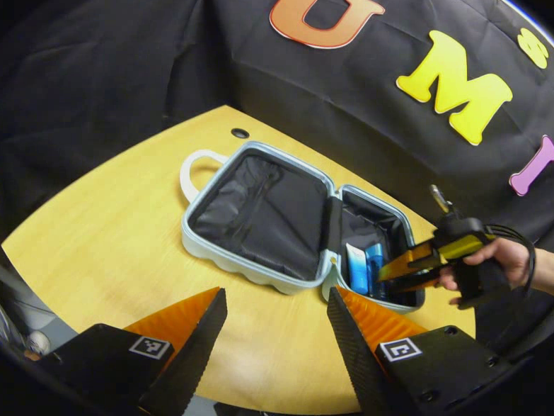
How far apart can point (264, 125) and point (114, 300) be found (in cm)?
64.4

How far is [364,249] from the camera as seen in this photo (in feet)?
1.467

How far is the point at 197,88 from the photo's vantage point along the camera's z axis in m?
0.616

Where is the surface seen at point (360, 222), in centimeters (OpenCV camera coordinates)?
(19.6, 3.9, 50.0)

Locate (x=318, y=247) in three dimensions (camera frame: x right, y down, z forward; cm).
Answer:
(6.4, 7.0, 33.6)

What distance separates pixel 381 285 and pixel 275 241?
8.81 inches

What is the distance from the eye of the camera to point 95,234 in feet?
0.781

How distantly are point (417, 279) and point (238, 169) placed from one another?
0.378m

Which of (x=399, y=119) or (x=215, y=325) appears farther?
(x=399, y=119)

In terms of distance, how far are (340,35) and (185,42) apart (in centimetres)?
46.8

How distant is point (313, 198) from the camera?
1.390 ft

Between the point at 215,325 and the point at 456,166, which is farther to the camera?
the point at 456,166

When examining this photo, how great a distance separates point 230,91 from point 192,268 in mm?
616

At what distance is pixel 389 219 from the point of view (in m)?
0.514

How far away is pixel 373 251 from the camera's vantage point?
1.420ft

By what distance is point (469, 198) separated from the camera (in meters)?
0.572

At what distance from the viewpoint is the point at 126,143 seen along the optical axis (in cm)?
65.2

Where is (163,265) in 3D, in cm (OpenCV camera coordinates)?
(-15.2, 8.8, 26.3)

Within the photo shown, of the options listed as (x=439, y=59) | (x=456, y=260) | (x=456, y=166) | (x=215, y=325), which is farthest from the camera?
(x=456, y=166)

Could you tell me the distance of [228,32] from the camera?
1.460ft

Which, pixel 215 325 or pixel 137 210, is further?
pixel 137 210

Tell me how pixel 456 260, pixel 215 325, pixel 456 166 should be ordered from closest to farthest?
pixel 215 325 < pixel 456 260 < pixel 456 166

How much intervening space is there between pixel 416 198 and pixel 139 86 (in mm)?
1029
